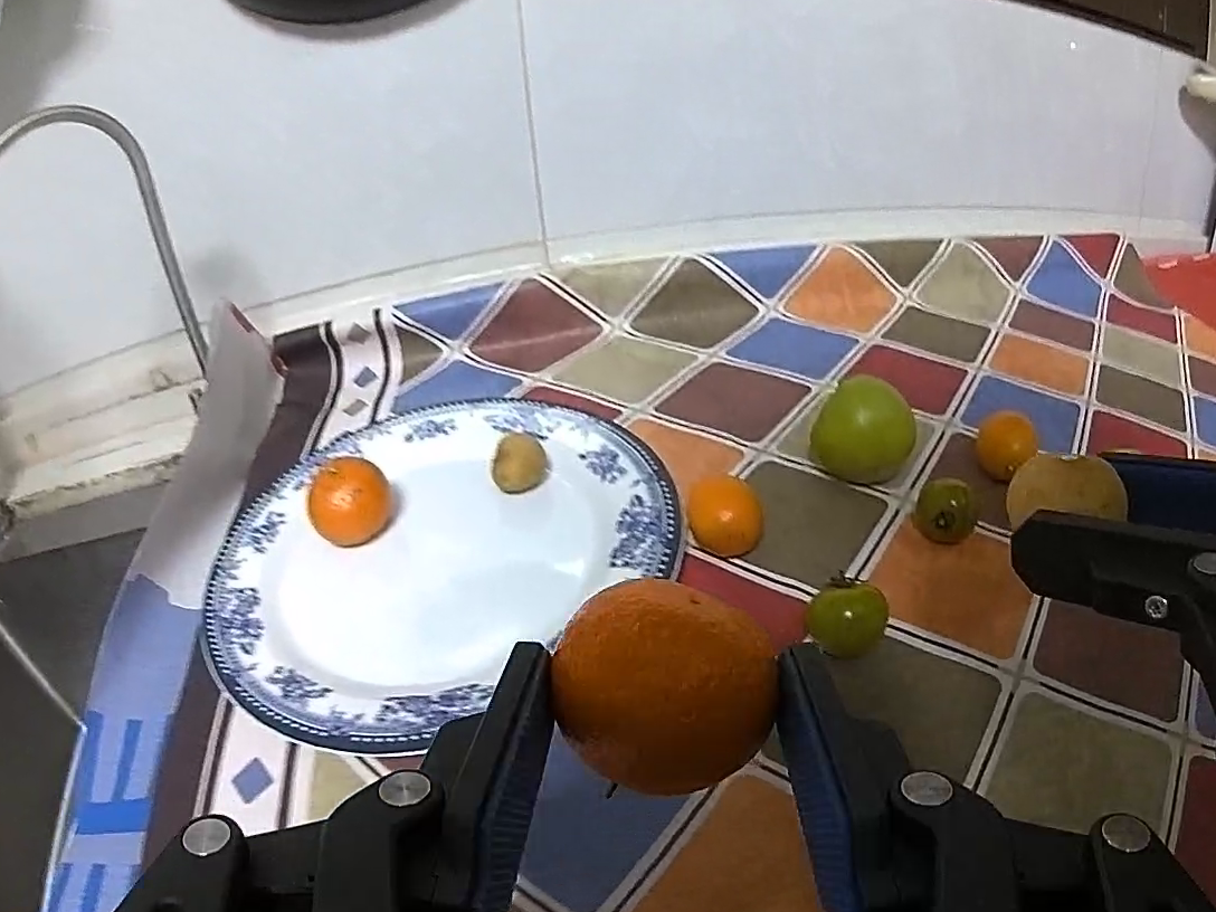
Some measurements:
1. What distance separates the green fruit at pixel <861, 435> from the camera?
~11.7 in
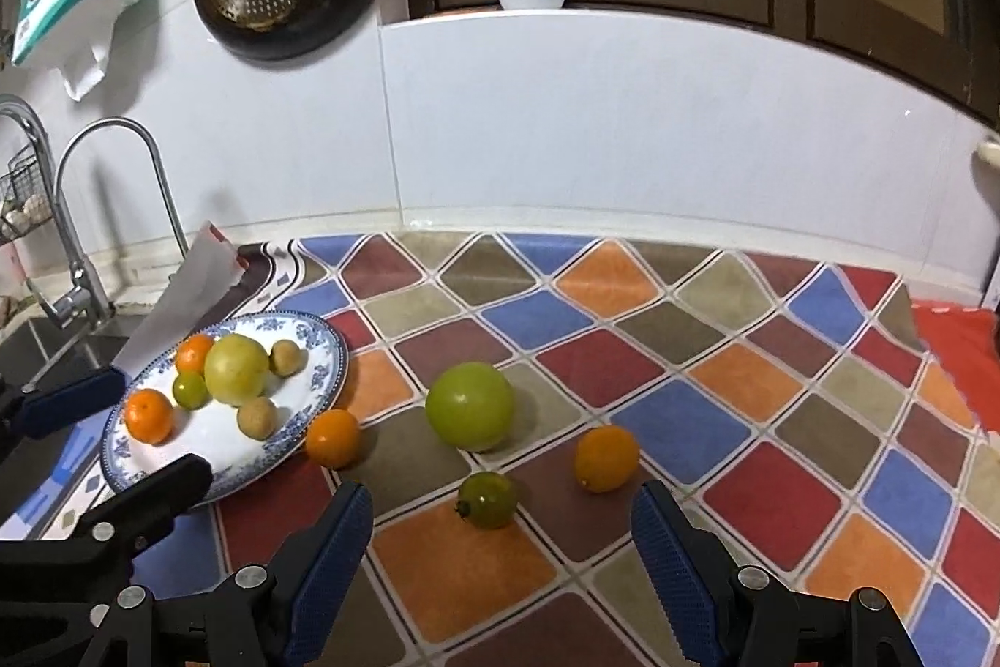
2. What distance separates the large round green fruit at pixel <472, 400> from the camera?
~9.2 in
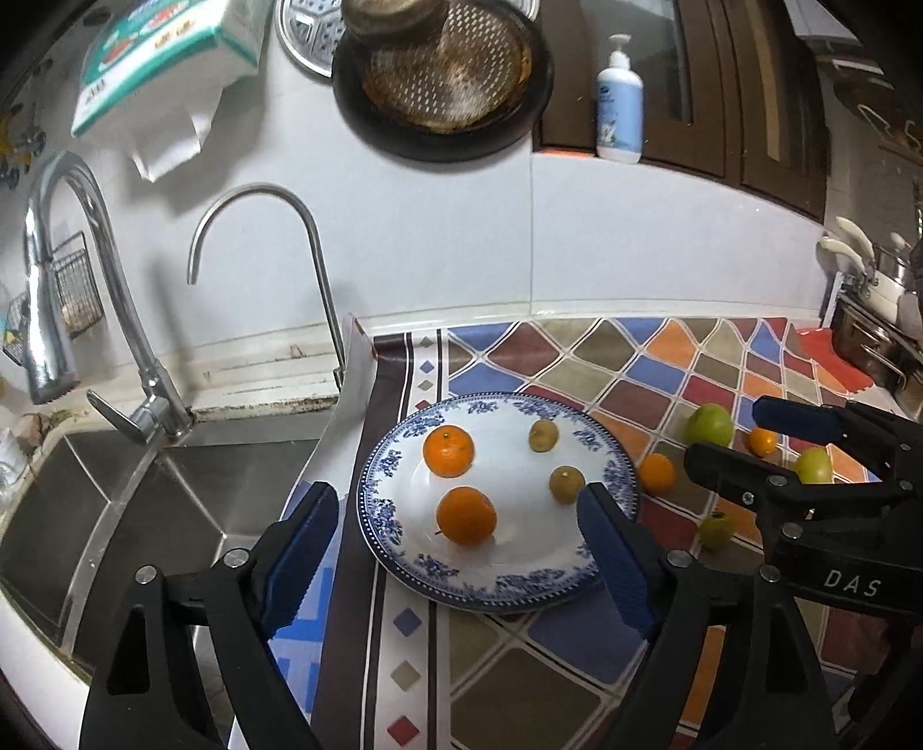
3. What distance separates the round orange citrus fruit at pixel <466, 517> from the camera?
~8.4 in
